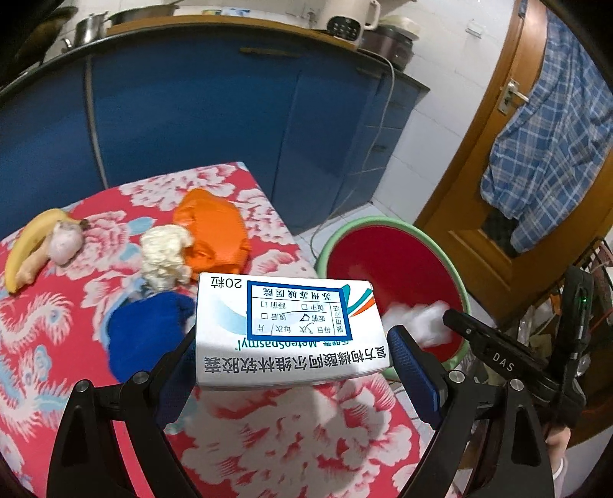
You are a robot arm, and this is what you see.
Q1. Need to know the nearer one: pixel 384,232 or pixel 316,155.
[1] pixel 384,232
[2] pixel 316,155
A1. [1] pixel 384,232

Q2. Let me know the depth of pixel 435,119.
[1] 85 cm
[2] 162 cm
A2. [1] 85 cm

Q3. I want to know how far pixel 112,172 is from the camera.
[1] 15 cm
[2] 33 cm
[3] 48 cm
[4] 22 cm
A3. [2] 33 cm

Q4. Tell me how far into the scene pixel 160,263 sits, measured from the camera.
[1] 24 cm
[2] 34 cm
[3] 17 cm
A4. [3] 17 cm

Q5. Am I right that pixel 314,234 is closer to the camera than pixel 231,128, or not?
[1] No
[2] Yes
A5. [1] No

